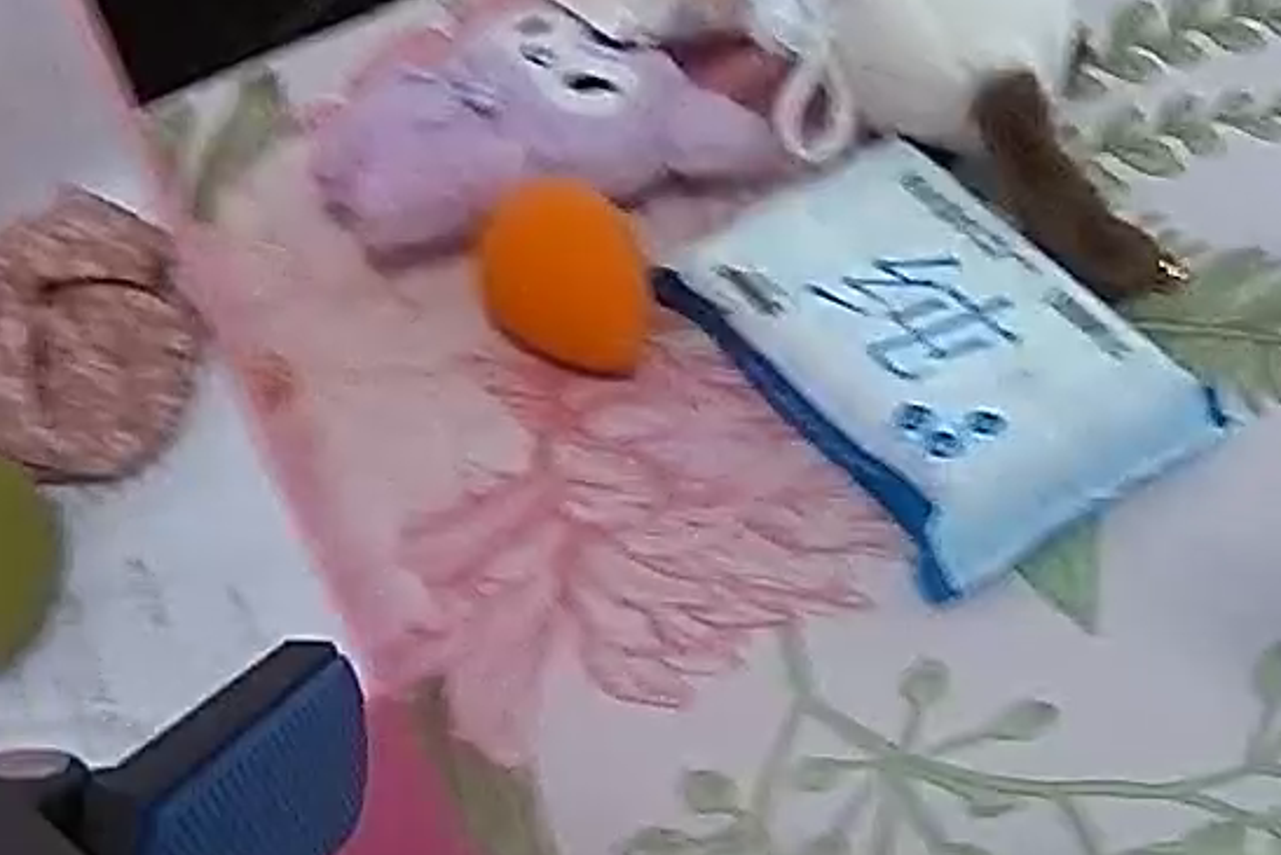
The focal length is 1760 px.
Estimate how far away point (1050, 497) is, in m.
0.38
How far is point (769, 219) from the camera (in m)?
0.44
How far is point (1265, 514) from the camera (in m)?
0.39
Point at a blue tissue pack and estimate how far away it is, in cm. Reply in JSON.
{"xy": [954, 375], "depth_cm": 40.0}
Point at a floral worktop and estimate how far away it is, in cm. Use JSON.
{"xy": [1047, 809], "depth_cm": 34.2}
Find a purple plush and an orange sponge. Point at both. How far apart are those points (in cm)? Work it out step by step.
Purple plush: at (556, 118), depth ≈ 45.2 cm
Orange sponge: at (560, 270), depth ≈ 41.9 cm
Offset in the image plane ≈ 4.0 cm
Depth offset = 45.2 - 41.9 = 3.3 cm
Distance = √(offset in the image plane² + depth offset²) = √(4.0² + 3.3²) = 5.2 cm
